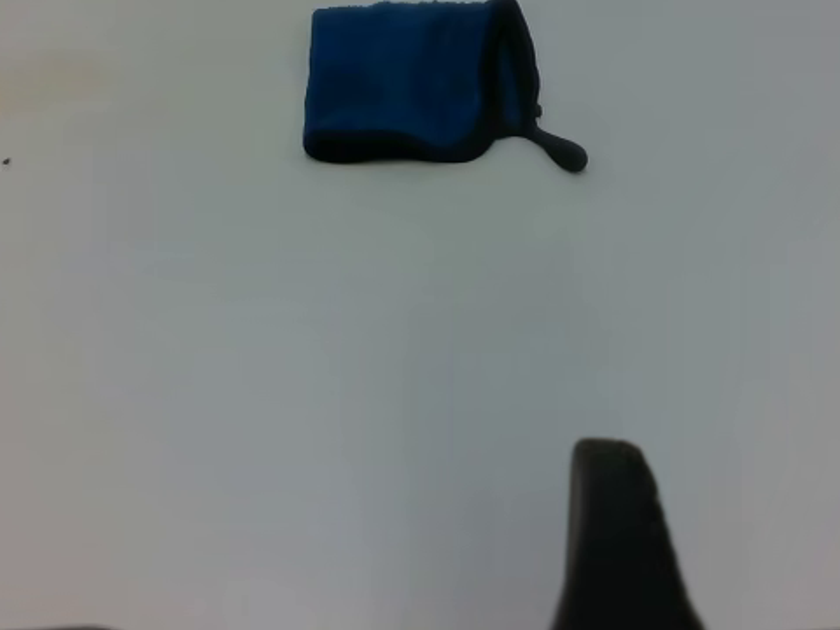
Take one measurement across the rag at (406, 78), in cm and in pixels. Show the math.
Actual span ≈ 12.5 cm
Opposite edges: (309, 74), (538, 84)
Apparent span = √((538 - 309)² + (84 - 74)²) = 229 px
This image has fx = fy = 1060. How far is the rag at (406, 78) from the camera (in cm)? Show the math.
Depth = focal length · actual span / apparent span = 1060 · 12.5 / 229 = 57.9 cm
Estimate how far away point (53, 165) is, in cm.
56.7
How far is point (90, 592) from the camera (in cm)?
44.7
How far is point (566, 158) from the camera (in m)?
0.561
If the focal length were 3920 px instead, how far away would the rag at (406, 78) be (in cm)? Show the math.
Depth = focal length · actual span / apparent span = 3920 · 12.5 / 229 = 214.0 cm
